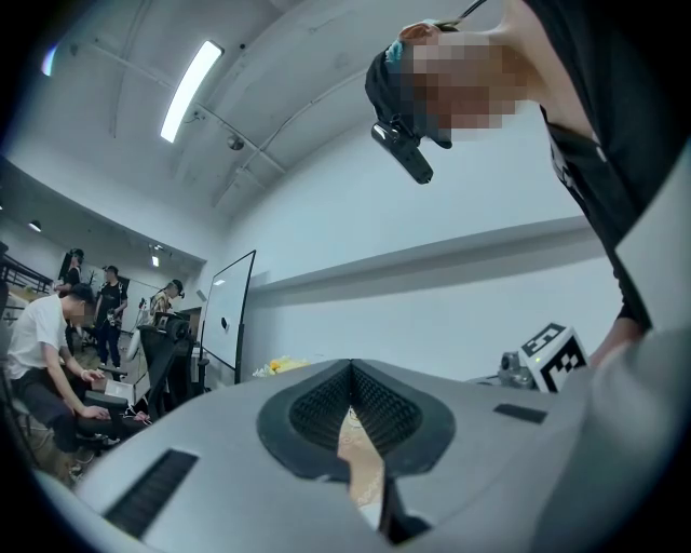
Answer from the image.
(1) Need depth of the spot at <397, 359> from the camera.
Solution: around 70.7 centimeters
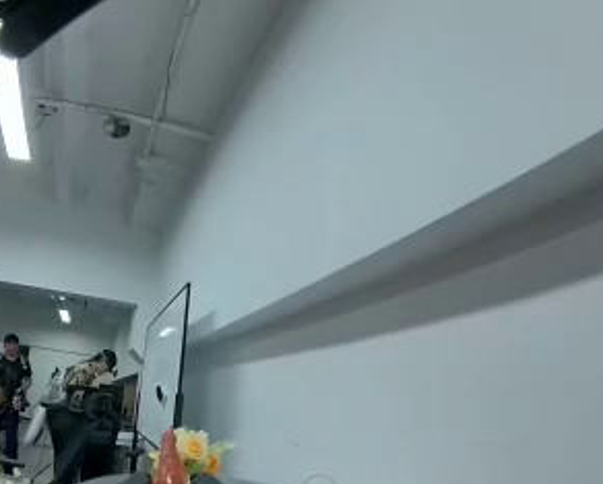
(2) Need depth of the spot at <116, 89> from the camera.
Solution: around 199.4 centimeters
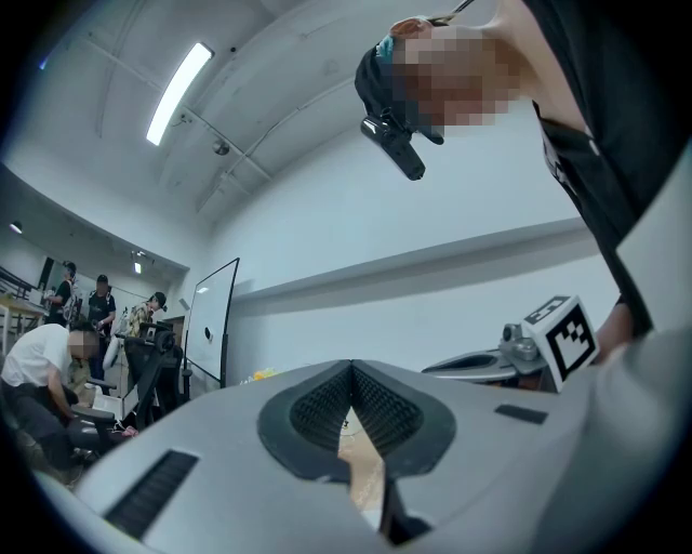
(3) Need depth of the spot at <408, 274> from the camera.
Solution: around 78.9 centimeters
